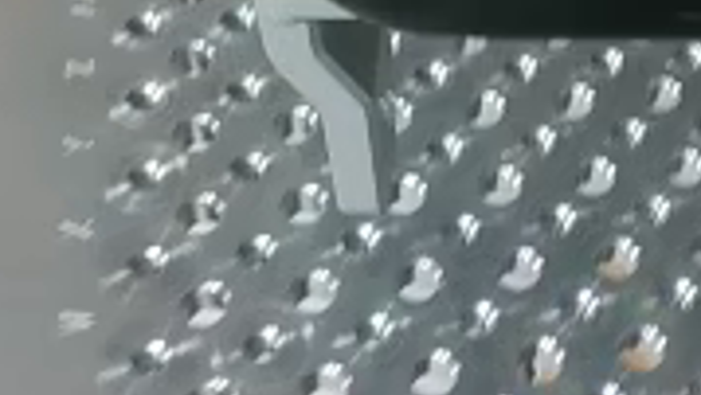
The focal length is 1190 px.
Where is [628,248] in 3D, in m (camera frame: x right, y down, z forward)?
(0.056, 0.010, 0.236)

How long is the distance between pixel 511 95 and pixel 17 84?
0.103m

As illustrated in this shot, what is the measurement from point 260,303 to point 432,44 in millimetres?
72

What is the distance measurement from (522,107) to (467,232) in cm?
3.4

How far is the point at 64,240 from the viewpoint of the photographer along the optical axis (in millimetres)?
238

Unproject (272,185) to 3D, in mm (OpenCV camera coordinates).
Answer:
(-16, -2, 244)

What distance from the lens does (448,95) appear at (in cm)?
25.5

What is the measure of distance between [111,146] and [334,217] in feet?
0.158

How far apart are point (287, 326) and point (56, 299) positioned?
0.140 feet

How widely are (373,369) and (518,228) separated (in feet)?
0.136

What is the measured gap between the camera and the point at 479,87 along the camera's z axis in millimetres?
257

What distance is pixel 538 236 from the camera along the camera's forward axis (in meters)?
0.237

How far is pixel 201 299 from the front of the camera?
9.13 inches

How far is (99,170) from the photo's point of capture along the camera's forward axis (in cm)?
24.6

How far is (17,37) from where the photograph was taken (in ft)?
0.867

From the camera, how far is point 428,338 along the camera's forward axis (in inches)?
8.86

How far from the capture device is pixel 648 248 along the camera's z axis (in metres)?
0.235

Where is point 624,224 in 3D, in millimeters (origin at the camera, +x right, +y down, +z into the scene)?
(55, 6, 238)
